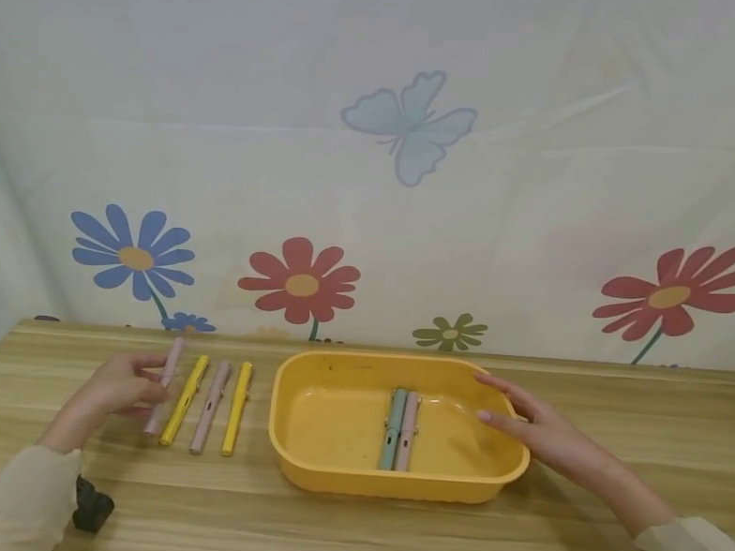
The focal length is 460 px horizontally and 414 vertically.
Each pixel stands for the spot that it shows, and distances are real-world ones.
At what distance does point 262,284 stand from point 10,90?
349 millimetres

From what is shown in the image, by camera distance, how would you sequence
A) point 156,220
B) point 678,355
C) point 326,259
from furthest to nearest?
point 678,355 > point 326,259 > point 156,220

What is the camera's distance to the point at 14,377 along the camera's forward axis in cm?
49.8

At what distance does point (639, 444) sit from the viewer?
561 millimetres

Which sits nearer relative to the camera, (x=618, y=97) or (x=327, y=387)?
(x=618, y=97)

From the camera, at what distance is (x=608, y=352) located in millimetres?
674

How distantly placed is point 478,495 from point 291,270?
32.3 cm

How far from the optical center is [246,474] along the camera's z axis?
1.471 feet

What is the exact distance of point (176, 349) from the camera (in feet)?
1.699

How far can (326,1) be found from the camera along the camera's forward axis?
37.0cm

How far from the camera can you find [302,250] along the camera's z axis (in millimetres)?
536

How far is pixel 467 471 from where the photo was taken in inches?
20.23

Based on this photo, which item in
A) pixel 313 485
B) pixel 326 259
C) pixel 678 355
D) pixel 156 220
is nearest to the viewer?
pixel 313 485

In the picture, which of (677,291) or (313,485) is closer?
(313,485)

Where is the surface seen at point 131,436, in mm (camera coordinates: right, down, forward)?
(-253, 193, 463)

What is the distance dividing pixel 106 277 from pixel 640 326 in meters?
0.677

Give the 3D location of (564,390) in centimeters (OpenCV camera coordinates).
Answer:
(23.7, 15.6, 61.8)

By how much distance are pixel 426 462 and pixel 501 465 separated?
76 mm

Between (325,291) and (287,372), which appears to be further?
(325,291)

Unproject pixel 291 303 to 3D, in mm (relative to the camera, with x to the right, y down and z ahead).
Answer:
(-100, 41, 594)

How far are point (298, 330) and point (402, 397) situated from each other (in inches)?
6.65

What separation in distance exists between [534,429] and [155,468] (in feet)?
1.209

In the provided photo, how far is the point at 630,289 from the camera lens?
1.922 feet
